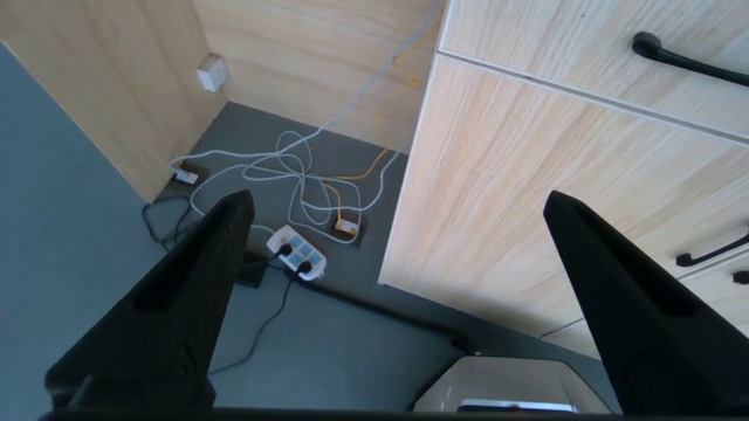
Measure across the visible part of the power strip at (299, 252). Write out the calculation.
Actual span: about 7.8 cm
Opposite edges: (288, 265), (308, 242)
Span in pixels = sqrt((308 - 288)^2 + (265 - 242)^2) = 30 px
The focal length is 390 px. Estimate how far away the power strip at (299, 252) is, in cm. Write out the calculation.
Depth = focal length * actual span / span in pixels = 390 * 7.8 / 30 = 101.4 cm
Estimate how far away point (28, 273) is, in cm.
94.1
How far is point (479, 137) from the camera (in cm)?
47.7
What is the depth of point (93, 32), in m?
0.770
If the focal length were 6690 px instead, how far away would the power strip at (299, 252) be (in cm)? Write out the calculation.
Depth = focal length * actual span / span in pixels = 6690 * 7.8 / 30 = 1739.4 cm
